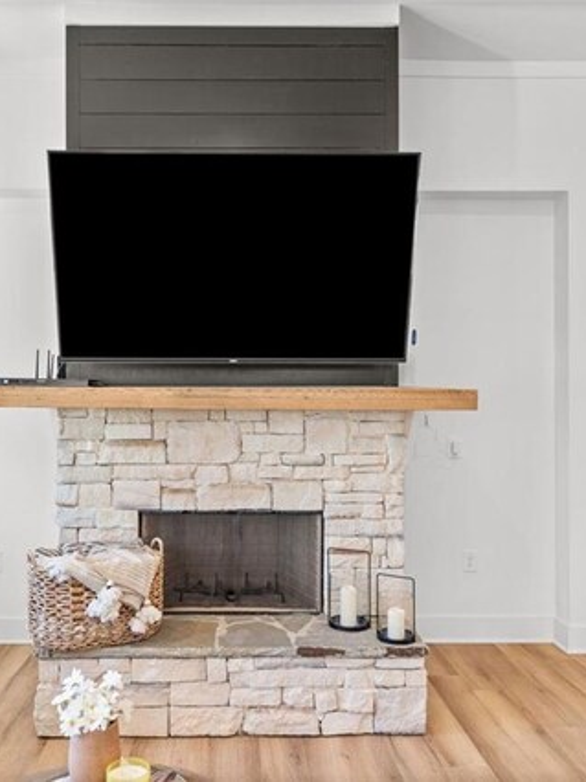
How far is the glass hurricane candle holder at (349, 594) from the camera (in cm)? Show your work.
Endpoints: (349, 547), (349, 631)
True size ≈ 36.3 cm
Size in the image = 631 - 547 = 84 px
Focal length ≈ 800 px
Distance = focal length · true size / size in the image = 800 · 36.3 / 84 = 345.7 cm
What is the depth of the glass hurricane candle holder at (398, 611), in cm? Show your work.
Endpoints: (393, 570), (395, 644)
True size ≈ 31.4 cm
Size in the image = √((395 - 393)² + (644 - 570)²) = 74 px
Distance = focal length · true size / size in the image = 800 · 31.4 / 74 = 339.5 cm
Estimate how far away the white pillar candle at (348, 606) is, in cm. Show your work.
Endpoints: (347, 585), (349, 628)
True size ≈ 17.9 cm
Size in the image = √((349 - 347)² + (628 - 585)²) = 43 px
Distance = focal length · true size / size in the image = 800 · 17.9 / 43 = 333.0 cm
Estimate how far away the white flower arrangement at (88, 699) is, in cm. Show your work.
Endpoints: (51, 703), (123, 703)
True size ≈ 16.7 cm
Size in the image = 123 - 51 = 72 px
Distance = focal length · true size / size in the image = 800 · 16.7 / 72 = 185.6 cm
